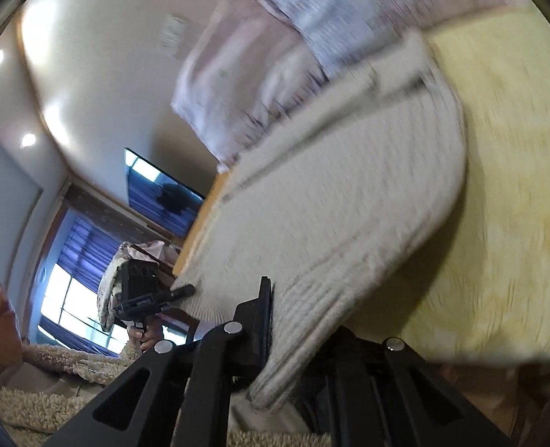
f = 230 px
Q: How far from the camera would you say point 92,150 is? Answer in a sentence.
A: Point 92,150 lies at roughly 131.3 centimetres from the camera.
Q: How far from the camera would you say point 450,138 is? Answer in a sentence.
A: Point 450,138 lies at roughly 12.7 centimetres from the camera.
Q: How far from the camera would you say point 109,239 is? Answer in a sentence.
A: Point 109,239 lies at roughly 255.3 centimetres from the camera.
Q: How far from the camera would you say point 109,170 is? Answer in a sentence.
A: Point 109,170 lies at roughly 154.2 centimetres from the camera.
